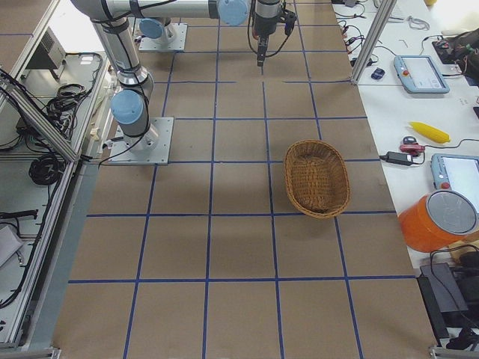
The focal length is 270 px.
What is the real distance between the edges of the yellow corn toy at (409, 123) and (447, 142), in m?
0.18
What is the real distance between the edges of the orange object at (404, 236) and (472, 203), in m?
0.24
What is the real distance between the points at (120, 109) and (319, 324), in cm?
101.5
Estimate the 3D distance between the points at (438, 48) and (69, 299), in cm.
224.6
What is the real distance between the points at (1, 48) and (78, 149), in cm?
73.8
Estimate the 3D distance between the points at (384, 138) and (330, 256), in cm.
70.3
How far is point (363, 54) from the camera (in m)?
1.27
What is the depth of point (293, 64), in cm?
148.6
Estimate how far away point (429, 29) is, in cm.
176.9
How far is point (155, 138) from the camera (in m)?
1.20
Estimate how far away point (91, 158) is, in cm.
217.8
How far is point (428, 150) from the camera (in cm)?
129.3
